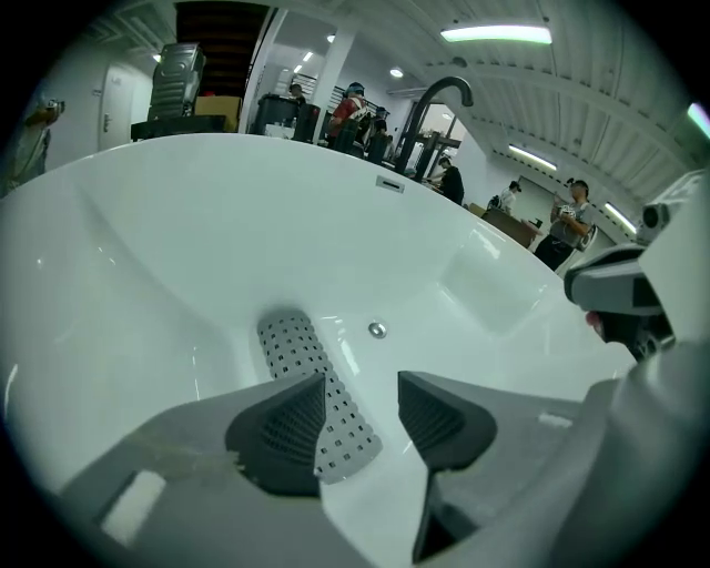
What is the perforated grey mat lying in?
A white bathtub.
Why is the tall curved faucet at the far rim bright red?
It isn't red; it's black.
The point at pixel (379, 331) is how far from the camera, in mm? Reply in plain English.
From the viewpoint of this photo, the point at pixel (379, 331) is 575 millimeters away.
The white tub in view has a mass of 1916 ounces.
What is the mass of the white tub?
1916 ounces.
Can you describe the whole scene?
A gripper with two dark, ridged fingertips reaches over a large glossy white tub, with a grey holed mat on its bottom. Beyond the rim is a bright indoor workspace with a white ceiling and strip lights. Several people are standing or working in the background.
